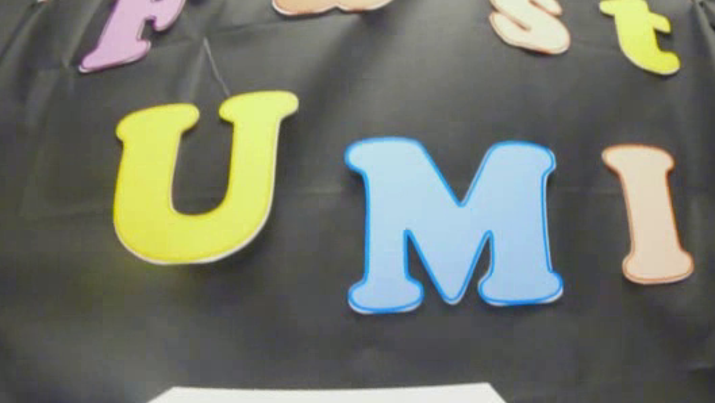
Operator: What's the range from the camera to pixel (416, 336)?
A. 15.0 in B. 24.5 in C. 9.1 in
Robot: B
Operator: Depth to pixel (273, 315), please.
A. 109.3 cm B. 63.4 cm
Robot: B
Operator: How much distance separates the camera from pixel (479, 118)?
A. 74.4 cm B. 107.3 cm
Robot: A
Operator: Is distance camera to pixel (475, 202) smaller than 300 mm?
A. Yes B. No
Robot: B
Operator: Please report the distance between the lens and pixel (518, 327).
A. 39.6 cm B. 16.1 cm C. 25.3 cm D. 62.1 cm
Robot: D
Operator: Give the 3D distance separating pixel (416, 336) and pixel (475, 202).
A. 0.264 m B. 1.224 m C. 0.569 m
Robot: A
